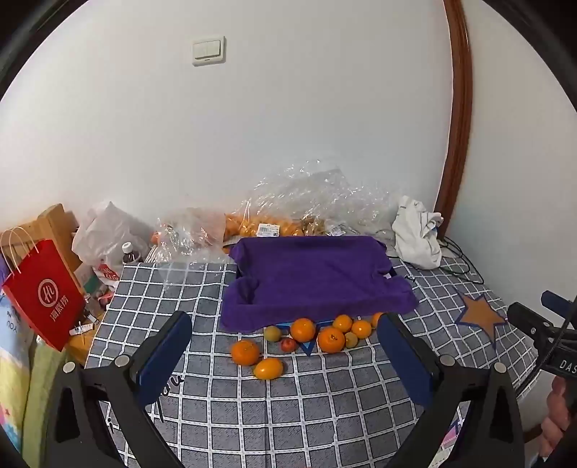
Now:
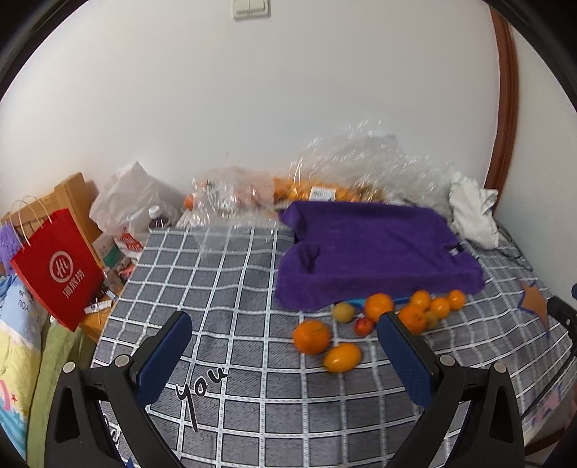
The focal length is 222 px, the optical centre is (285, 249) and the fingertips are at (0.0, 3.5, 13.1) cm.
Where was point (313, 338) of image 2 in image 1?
[244, 354]
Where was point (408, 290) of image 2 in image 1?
[333, 314]
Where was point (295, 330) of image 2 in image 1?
[233, 347]
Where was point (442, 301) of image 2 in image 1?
[364, 323]
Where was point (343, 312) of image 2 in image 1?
[271, 333]
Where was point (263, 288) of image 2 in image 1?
[211, 315]
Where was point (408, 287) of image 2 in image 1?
[336, 310]
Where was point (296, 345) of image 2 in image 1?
[233, 358]
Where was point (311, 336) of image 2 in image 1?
[243, 352]
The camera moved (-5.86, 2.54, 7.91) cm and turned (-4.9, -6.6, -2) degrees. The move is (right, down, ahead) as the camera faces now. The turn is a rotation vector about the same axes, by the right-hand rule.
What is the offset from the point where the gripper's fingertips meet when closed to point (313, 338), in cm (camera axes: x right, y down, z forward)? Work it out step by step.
Match in image 1: (244, 354)
Lens distortion: too large to triangulate
Depth by eye: about 22.3 cm
Right of the camera: about 3.0 cm
Down from the camera: about 9.6 cm
From the fingertips = (right, down, depth) - fingertips = (3.0, 9.6, 22.3) - (0.0, 3.5, 13.1) = (3.0, 6.1, 9.2) cm
Is that point where the fingertips would close? no
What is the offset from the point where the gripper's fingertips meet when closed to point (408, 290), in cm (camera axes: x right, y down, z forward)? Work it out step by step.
Match in image 1: (333, 314)
Lens distortion: too large to triangulate
Depth by eye: about 28.2 cm
Right of the camera: about 18.0 cm
Down from the camera: about 6.0 cm
From the fingertips = (right, down, depth) - fingertips = (18.0, 6.0, 28.2) - (0.0, 3.5, 13.1) = (18.0, 2.5, 15.1) cm
Is that point where the fingertips would close? no
